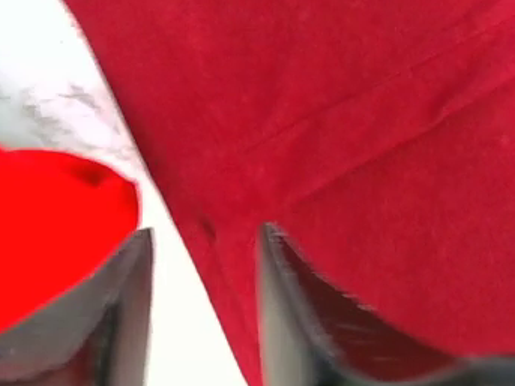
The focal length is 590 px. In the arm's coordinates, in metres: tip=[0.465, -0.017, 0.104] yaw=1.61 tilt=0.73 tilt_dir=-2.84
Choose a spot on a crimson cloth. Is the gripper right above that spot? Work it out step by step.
Crimson cloth: at (385, 29)
Where the gripper would land: (257, 175)
Offset right in the image ≈ 0.046 m
Offset up in the image ≈ 0.055 m
Image right, in the arm's axes = (cos(yaw), sin(yaw)) = (cos(1.61), sin(1.61)) = (-0.039, 0.999)
Image up, in the arm's axes = (-sin(yaw), cos(yaw)) = (-0.999, -0.039)
Move = offset right × image right + offset up × image up = 0.046 × (-0.039, 0.999) + 0.055 × (-0.999, -0.039) = (-0.057, 0.044) m
Goal = tip + move = (0.465, -0.017) + (-0.057, 0.044) = (0.408, 0.027) m
Distance to move = √((-0.057)² + 0.044²) = 0.072 m
Lined up (within 0.02 m)? 0.072 ≥ 0.02, so no
